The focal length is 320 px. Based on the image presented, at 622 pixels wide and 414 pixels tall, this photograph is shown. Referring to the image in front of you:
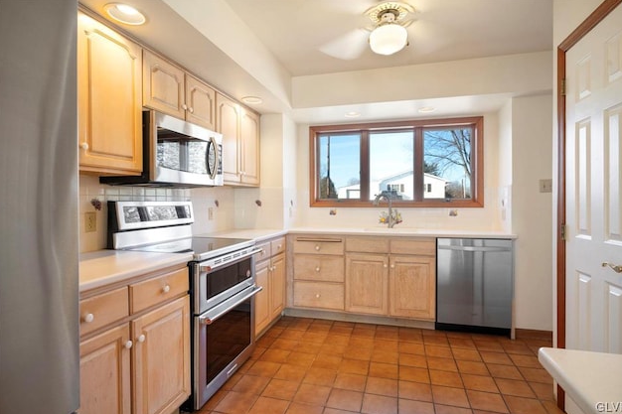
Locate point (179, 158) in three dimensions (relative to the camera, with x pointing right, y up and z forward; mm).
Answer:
(-833, 308, 2051)

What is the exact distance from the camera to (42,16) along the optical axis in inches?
27.6

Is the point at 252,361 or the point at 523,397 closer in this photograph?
the point at 523,397

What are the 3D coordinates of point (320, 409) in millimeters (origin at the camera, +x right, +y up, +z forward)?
(53, -1129, 1800)

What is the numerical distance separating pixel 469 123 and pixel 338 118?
137cm

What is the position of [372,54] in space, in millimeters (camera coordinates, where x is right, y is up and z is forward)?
(498, 1248, 2636)

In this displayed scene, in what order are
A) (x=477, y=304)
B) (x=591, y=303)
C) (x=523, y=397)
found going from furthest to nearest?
(x=477, y=304) > (x=523, y=397) > (x=591, y=303)

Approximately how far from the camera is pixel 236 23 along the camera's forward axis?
2124 millimetres

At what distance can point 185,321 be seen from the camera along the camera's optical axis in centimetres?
170

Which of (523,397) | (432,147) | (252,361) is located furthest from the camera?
(432,147)

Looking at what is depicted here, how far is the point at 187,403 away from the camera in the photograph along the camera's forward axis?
5.82 ft

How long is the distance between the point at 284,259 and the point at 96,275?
2.05 meters

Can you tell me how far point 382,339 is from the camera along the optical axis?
108 inches

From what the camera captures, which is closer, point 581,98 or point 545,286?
point 581,98

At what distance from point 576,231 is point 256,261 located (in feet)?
6.68

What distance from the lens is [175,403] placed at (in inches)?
64.0

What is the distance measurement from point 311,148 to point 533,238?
236 centimetres

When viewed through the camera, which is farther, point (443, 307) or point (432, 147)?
point (432, 147)

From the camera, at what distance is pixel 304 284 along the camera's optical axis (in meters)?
3.20

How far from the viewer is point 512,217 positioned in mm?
2796

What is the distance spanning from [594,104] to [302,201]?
275 cm

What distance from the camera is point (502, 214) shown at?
309 cm

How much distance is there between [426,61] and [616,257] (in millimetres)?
2050
